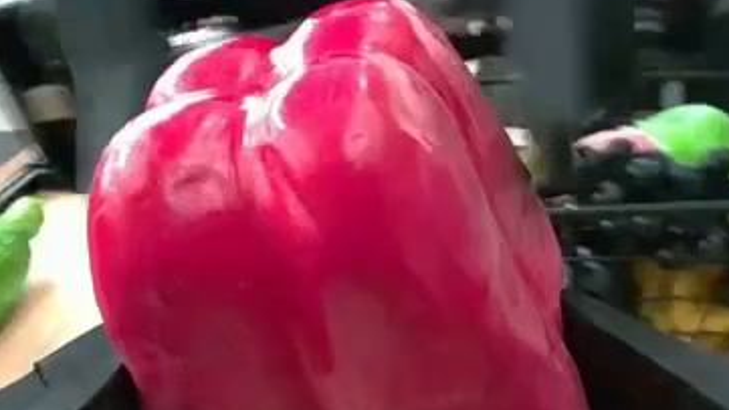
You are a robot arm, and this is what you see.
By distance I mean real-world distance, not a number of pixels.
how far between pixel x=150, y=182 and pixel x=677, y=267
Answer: 329 millimeters
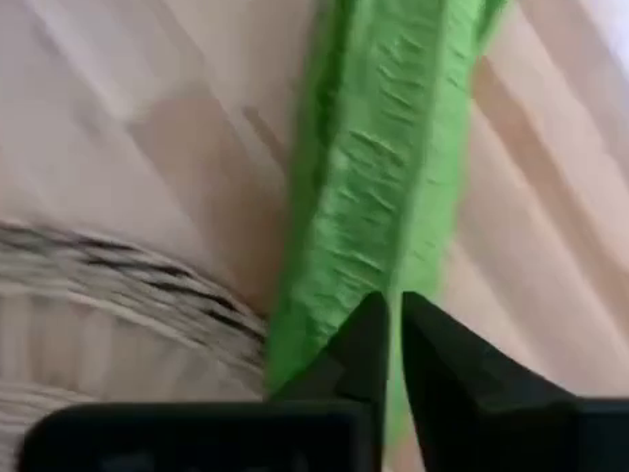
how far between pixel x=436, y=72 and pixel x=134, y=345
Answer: 163 millimeters
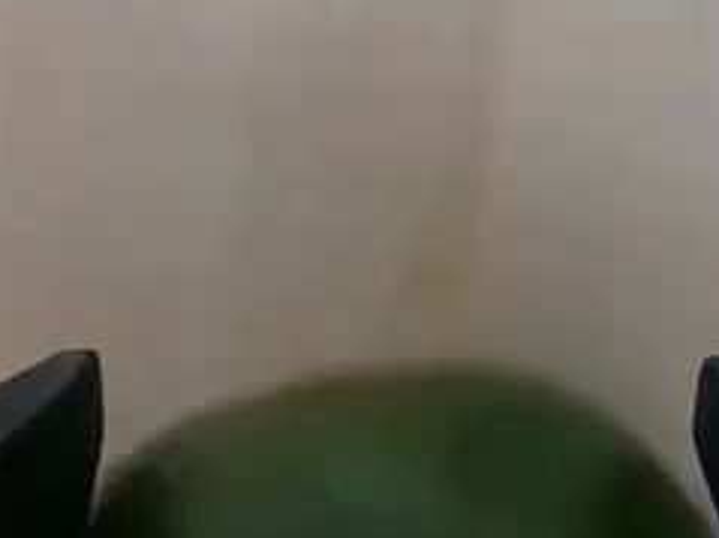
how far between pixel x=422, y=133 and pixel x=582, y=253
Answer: 31 millimeters
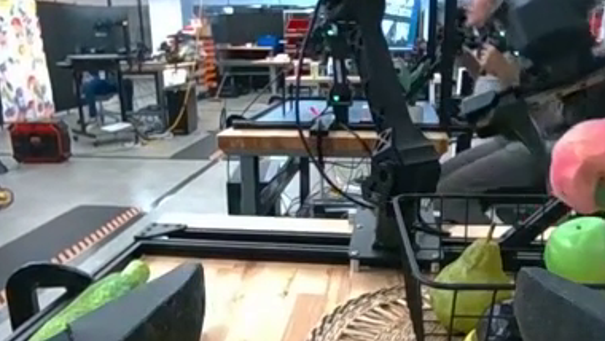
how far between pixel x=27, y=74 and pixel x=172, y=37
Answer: 1470 millimeters
